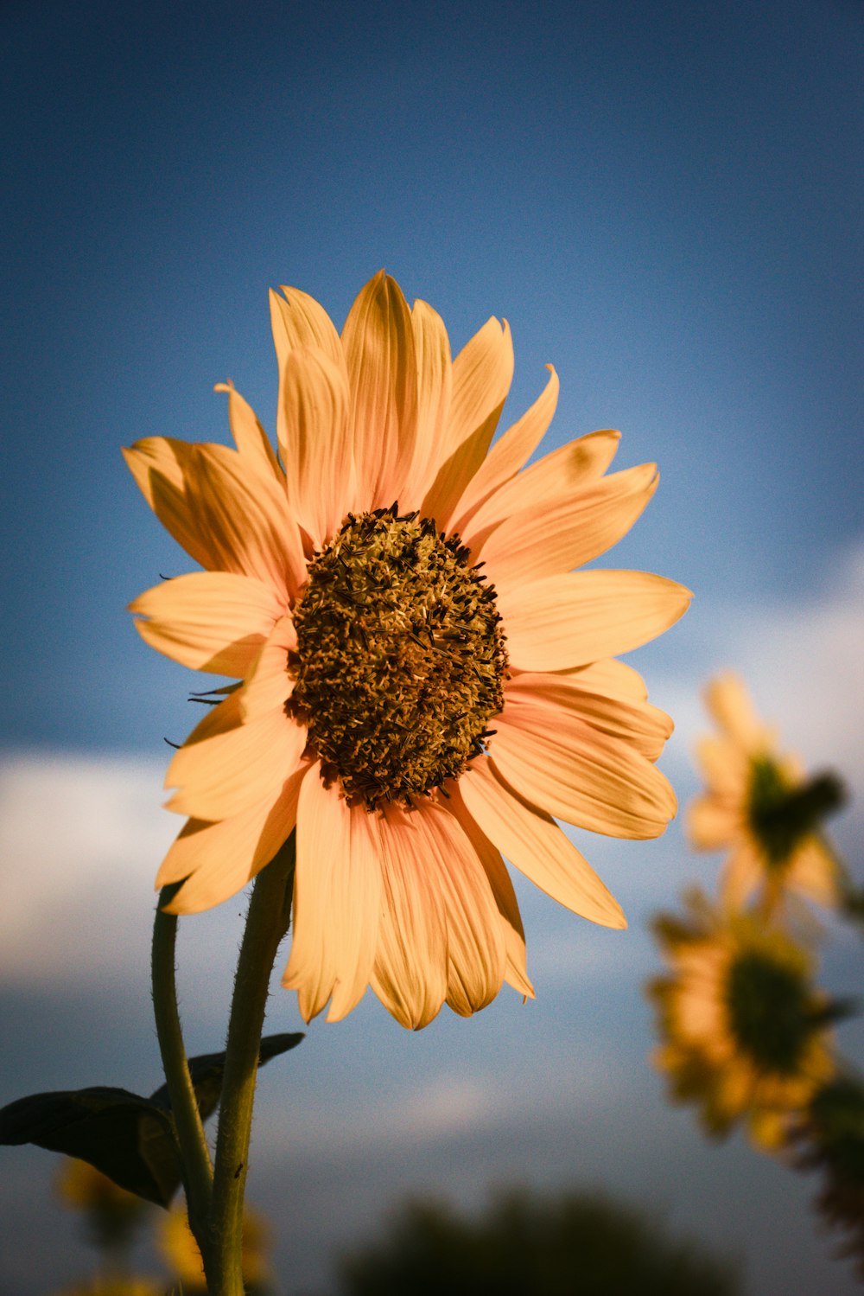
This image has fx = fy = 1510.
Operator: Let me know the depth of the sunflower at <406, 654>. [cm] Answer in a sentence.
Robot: Seen from the camera, the sunflower at <406, 654> lies at a depth of 27cm.
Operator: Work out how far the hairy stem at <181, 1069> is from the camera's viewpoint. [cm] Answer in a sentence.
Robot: The picture puts the hairy stem at <181, 1069> at a depth of 28cm.
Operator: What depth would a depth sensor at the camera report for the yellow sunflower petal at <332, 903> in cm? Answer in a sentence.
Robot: The yellow sunflower petal at <332, 903> is at a depth of 26cm.
